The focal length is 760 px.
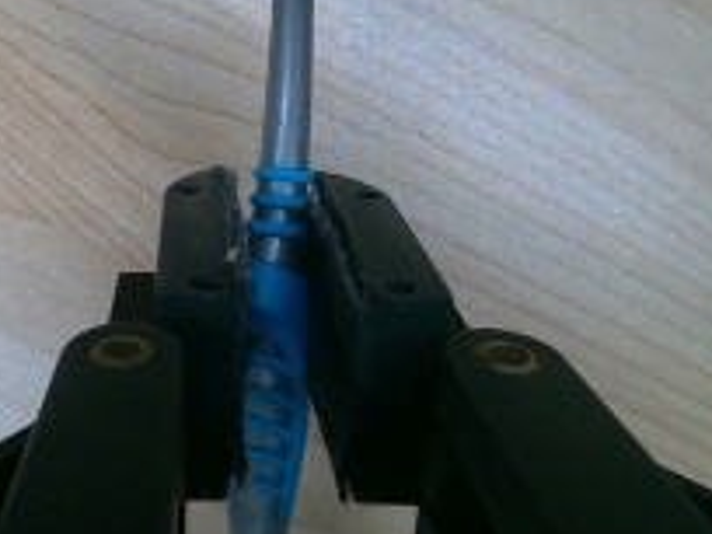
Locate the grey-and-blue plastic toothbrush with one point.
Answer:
[284, 120]

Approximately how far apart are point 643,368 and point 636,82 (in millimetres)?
55

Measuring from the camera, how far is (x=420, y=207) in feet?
0.487

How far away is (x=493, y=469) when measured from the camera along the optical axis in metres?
0.066

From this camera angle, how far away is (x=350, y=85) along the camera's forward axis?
14.5cm

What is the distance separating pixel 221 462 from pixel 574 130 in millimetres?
103

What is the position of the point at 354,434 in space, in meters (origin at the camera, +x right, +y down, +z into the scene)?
(-0.001, 0.017, 0.082)

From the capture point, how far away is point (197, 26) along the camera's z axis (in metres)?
0.138

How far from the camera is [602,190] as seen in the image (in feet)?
0.510

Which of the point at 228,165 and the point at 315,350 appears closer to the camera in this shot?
the point at 315,350

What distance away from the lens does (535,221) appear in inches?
6.03

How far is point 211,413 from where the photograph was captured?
80mm

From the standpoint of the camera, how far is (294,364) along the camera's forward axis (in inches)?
3.85

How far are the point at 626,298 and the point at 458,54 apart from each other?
0.056 m

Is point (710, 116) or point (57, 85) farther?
point (710, 116)

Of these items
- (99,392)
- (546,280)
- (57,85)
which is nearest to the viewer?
(99,392)

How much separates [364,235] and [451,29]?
0.245 feet

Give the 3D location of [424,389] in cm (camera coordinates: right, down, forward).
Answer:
(0.6, 1.2, 8.2)
